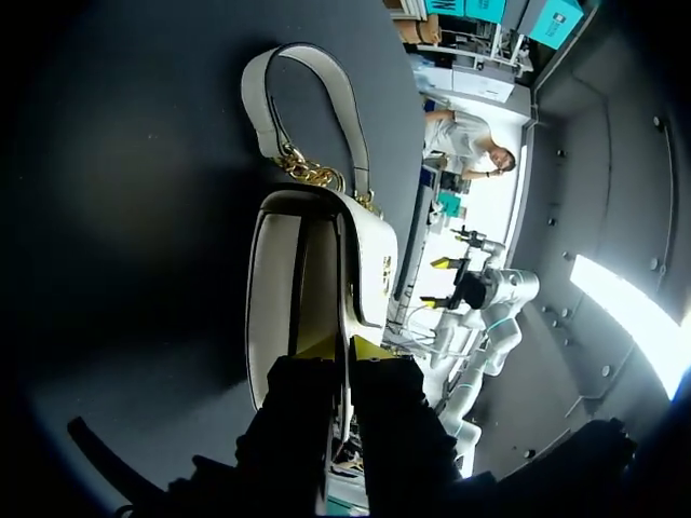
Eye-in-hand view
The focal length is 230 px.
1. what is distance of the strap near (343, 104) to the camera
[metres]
0.153 metres
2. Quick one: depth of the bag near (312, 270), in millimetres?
103 millimetres
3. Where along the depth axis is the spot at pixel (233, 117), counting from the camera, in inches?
3.3 inches
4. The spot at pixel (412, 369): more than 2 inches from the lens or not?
yes
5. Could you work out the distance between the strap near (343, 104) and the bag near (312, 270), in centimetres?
13.7 centimetres
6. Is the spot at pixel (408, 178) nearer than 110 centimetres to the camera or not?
yes
